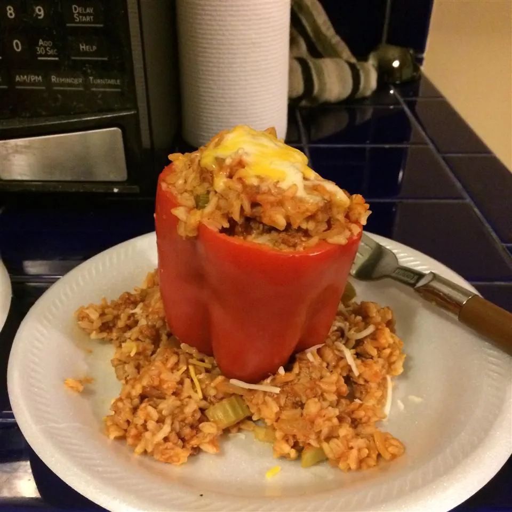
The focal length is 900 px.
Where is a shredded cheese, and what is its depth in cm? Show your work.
Location: (255, 386)
Edge pixels: (229, 381), (280, 390)
Size in pixels = √((280 − 229)² + (390 − 381)²) = 52 px
True size ≈ 2.3 cm
Depth = focal length × true size ÷ size in pixels = 900 × 2.3 ÷ 52 = 39.8 cm
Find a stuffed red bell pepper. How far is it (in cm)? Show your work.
Location: (253, 249)
Edge pixels: (242, 126), (259, 380)
Size in pixels = √((259 − 242)² + (380 − 126)²) = 255 px
True size ≈ 10.6 cm
Depth = focal length × true size ÷ size in pixels = 900 × 10.6 ÷ 255 = 37.4 cm
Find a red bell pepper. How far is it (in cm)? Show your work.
Location: (246, 294)
Edge pixels: (159, 263), (330, 322)
Size in pixels = √((330 − 159)² + (322 − 263)²) = 181 px
True size ≈ 7.8 cm
Depth = focal length × true size ÷ size in pixels = 900 × 7.8 ÷ 181 = 38.8 cm
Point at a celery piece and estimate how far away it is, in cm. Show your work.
Location: (228, 412)
Edge pixels: (207, 417), (247, 406)
Size in pixels = √((247 − 207)² + (417 − 406)²) = 41 px
True size ≈ 1.8 cm
Depth = focal length × true size ÷ size in pixels = 900 × 1.8 ÷ 41 = 39.5 cm
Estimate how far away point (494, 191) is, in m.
0.586
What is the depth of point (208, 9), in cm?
54.7
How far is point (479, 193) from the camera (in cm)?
58.6
